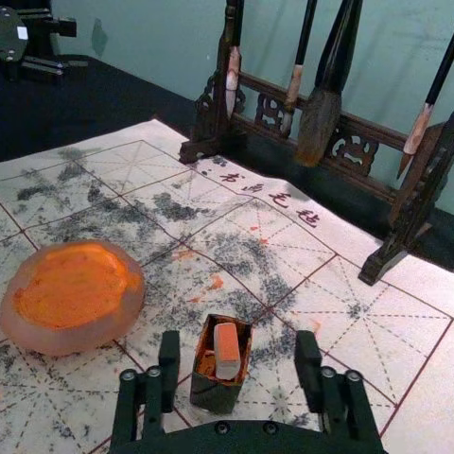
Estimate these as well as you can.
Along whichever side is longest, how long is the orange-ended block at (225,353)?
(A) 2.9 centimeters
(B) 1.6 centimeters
(A)
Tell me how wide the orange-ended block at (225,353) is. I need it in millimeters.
12 millimeters
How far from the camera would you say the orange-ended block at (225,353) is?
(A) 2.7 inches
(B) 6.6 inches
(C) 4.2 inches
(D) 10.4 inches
(B)
